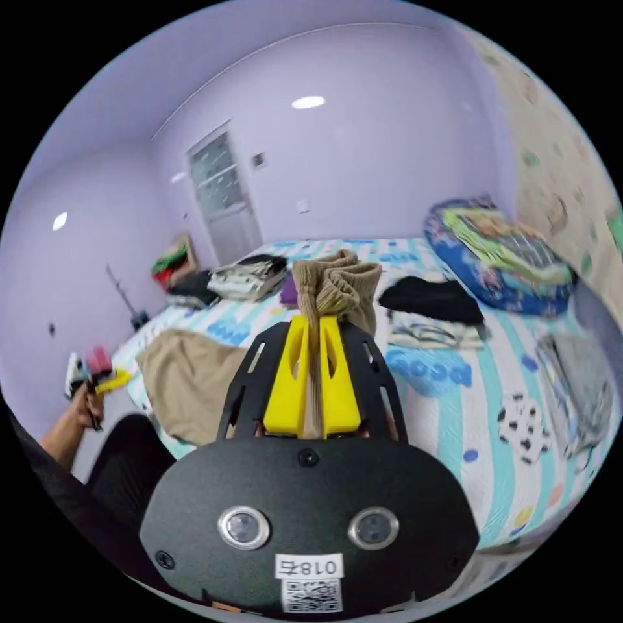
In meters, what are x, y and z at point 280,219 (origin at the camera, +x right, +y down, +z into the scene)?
(-0.322, -0.931, 1.579)

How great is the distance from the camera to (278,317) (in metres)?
0.685

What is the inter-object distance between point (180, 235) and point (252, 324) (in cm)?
255.5

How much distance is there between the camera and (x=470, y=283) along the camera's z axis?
1.855 ft

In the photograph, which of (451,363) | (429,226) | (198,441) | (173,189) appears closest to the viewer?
(198,441)

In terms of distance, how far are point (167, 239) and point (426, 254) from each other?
3177 millimetres

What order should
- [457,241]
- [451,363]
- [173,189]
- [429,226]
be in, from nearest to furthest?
[451,363], [457,241], [429,226], [173,189]

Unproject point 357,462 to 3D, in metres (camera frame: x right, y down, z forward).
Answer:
(0.013, 0.043, 0.043)

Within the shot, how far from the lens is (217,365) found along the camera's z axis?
480 millimetres

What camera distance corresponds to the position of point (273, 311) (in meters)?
0.724

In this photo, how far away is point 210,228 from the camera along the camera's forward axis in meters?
1.928

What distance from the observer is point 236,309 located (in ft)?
2.611

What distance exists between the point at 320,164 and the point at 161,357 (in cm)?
160.3

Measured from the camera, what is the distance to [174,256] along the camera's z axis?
1.958 meters

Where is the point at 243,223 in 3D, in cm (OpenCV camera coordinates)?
(-76.7, -101.8, 174.4)

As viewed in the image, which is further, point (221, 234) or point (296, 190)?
point (221, 234)

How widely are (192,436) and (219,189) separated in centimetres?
223.5

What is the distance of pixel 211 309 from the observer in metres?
0.833

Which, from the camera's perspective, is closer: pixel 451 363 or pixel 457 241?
pixel 451 363

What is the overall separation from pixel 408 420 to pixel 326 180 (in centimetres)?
159.5

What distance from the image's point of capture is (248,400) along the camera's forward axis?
66 millimetres

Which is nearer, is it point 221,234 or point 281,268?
point 281,268

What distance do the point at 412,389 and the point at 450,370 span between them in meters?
0.123
